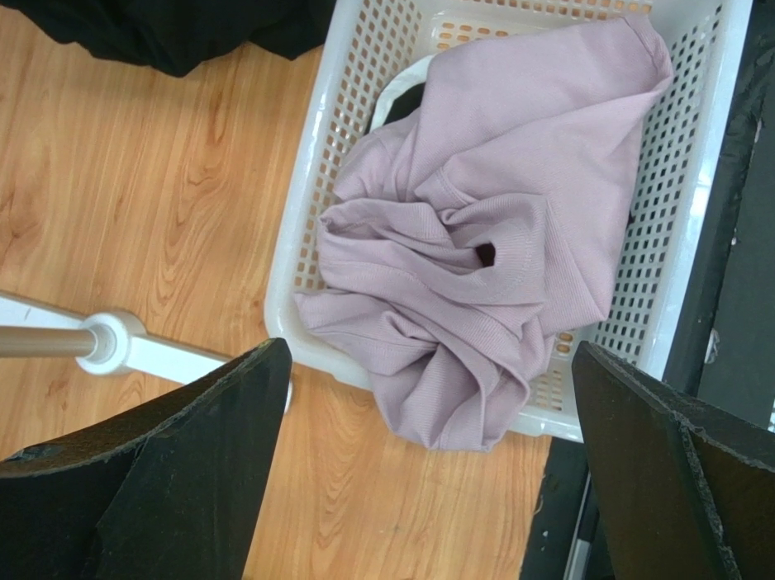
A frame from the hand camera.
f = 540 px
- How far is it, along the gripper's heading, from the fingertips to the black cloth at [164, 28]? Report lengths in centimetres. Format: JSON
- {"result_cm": 33.4}
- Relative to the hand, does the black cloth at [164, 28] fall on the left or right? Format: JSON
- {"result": "left"}
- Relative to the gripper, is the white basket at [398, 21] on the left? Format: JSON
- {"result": true}
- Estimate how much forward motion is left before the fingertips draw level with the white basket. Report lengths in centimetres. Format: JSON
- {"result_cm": 36.7}
